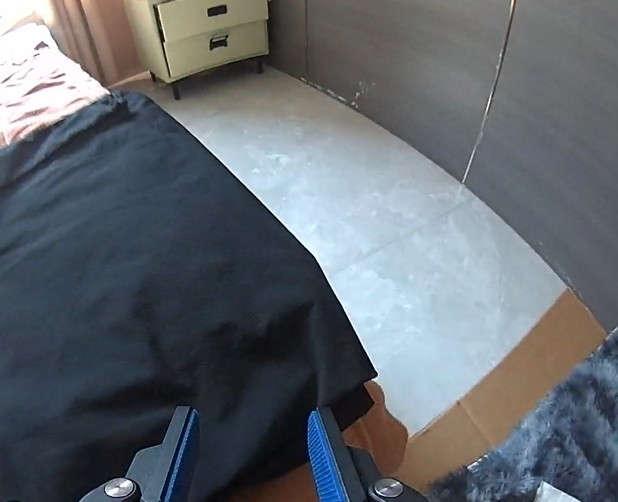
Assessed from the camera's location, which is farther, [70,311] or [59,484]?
[70,311]

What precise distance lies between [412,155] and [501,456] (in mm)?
840

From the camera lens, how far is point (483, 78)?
0.808 m

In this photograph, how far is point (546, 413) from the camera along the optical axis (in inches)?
23.22

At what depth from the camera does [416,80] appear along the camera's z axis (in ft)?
3.235

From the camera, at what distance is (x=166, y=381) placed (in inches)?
5.84

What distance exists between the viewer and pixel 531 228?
89.0 cm

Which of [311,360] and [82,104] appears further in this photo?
[82,104]

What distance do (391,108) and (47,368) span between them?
1161 mm

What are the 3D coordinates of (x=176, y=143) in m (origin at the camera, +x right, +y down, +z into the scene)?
(-0.091, -0.081, 0.259)

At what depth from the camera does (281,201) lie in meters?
0.935

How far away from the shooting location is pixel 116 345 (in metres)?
0.157

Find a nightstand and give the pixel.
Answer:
(206, 35)

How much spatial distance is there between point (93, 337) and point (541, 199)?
38.28 inches

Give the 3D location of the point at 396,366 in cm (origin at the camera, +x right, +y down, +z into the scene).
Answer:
(16.2, 20.0, 65.7)

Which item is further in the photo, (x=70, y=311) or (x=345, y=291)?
(x=345, y=291)

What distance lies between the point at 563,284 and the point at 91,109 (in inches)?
39.85

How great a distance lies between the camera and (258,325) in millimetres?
167
